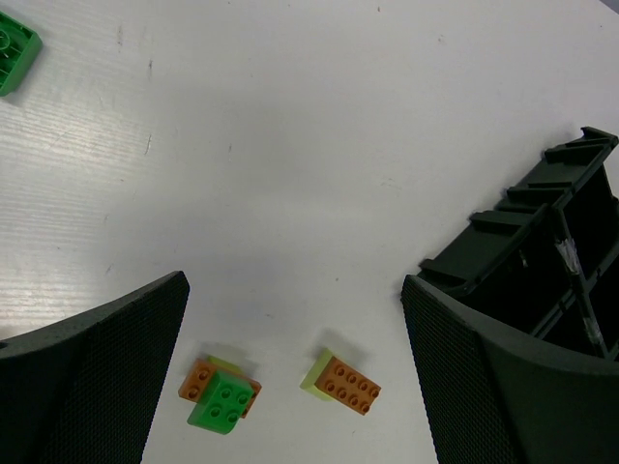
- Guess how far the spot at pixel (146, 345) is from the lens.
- 11.3 cm.
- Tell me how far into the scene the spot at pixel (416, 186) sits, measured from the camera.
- 41.3 cm.
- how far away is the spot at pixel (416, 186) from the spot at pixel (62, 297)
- 34.6 cm.
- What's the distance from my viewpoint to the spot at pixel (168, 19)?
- 29.2 cm.
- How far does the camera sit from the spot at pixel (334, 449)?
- 40.9 cm.
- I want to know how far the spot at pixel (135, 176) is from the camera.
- 29.5 cm.
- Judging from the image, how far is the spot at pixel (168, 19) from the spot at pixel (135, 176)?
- 12.5 cm.
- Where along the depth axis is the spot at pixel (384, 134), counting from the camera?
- 38.8 cm.
